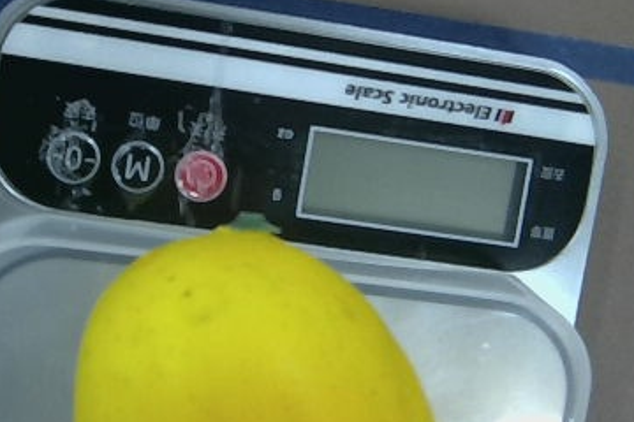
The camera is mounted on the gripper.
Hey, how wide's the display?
0.021 m
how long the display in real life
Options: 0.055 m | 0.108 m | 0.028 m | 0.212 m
0.055 m
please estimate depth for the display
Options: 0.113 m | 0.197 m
0.197 m
